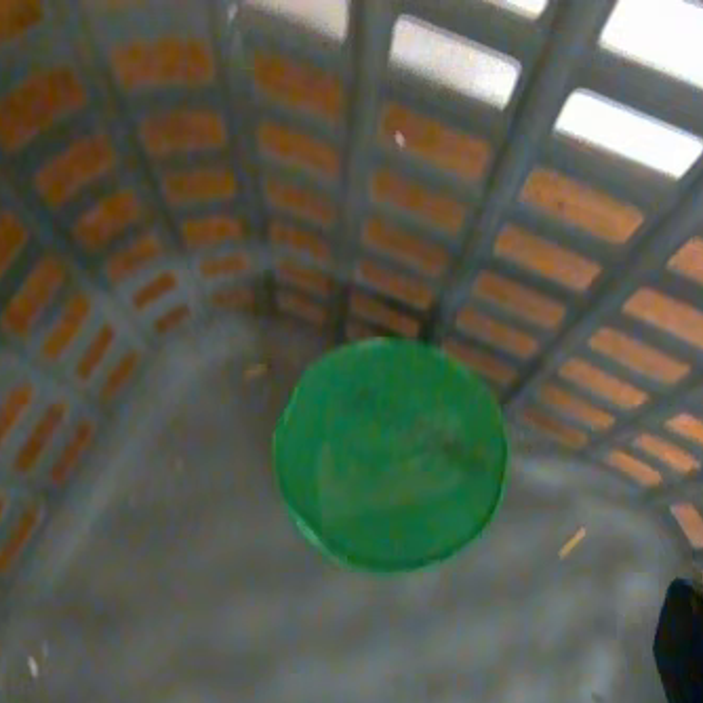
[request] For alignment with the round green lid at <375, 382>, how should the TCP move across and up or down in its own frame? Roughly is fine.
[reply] The in-plane displacement from the gripper axis to the round green lid at <375, 382> amounts to 2 cm right and 2 cm down.
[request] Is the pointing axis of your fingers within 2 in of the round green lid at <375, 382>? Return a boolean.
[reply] true
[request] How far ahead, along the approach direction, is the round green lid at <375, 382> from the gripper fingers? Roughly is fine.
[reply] The forward distance from the fingertips along the gripper's axis to the round green lid at <375, 382> is 12 cm.
